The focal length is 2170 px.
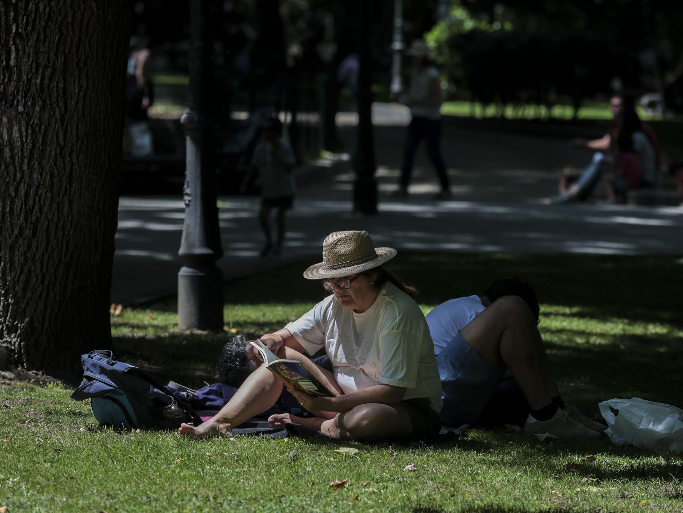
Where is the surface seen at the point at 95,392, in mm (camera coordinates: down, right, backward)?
(600, -1090, -9589)

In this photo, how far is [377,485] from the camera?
8.40m

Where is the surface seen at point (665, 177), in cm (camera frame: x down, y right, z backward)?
(-129, 527, -3524)

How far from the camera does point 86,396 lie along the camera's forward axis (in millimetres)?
9613

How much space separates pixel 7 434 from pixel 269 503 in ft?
6.79

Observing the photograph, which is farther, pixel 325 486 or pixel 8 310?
pixel 8 310

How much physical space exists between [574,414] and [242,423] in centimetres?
169

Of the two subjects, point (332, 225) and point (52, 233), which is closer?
point (52, 233)

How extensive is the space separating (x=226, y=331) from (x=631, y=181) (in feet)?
48.3

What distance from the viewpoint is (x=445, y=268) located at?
19.4m

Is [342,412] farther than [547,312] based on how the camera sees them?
No

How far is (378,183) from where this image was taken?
31858mm

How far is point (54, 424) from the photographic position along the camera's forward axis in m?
9.95

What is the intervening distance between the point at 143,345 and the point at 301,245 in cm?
850

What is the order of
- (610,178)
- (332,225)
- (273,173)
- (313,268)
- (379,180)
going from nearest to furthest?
(313,268), (273,173), (332,225), (610,178), (379,180)

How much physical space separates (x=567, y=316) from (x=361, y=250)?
732 centimetres

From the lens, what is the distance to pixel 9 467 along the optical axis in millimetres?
8511

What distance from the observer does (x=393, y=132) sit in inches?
2019

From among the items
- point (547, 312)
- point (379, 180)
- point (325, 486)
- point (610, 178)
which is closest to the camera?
point (325, 486)

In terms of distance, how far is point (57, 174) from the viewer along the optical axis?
36.8 ft

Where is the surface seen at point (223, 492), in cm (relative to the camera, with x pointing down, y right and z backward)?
(88, -44, -806)

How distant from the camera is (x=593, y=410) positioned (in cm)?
1154

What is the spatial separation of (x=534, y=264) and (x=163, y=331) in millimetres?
6427
